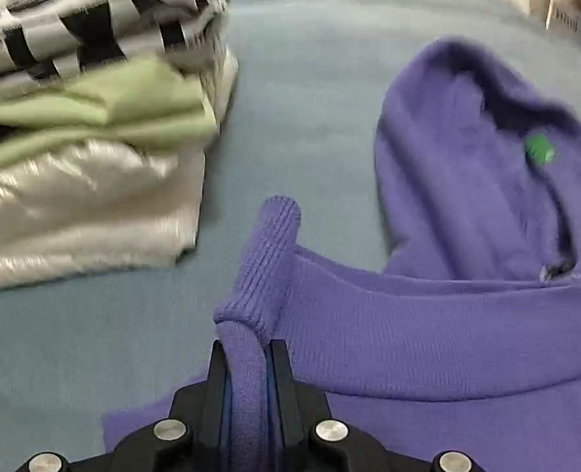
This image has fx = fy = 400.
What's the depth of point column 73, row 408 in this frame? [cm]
17.0 centimeters.
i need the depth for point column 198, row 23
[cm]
19.9 centimeters.
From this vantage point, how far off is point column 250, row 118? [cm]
35.4 centimeters.
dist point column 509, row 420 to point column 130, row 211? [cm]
23.4 centimeters.
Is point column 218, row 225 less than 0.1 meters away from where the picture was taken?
No.
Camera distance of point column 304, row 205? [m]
0.279 meters.
